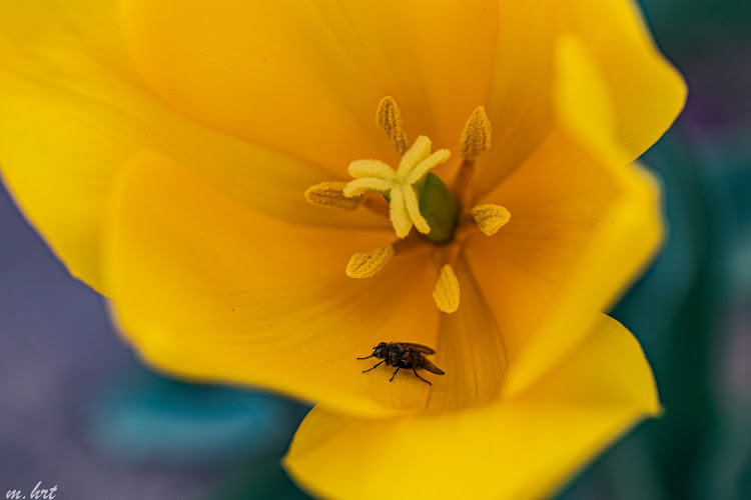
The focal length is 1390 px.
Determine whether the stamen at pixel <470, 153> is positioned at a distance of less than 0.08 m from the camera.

no

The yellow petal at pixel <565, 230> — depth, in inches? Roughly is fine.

The yellow petal at pixel <565, 230> sits about 5 in away.

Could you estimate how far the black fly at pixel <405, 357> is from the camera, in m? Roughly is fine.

Roughly 0.13 m from the viewpoint.

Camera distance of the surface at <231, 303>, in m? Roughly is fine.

Approximately 0.13 m.

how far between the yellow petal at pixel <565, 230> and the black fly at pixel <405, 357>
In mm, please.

Somewhere around 20 mm.

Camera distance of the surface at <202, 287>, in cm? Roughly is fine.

About 13 cm.

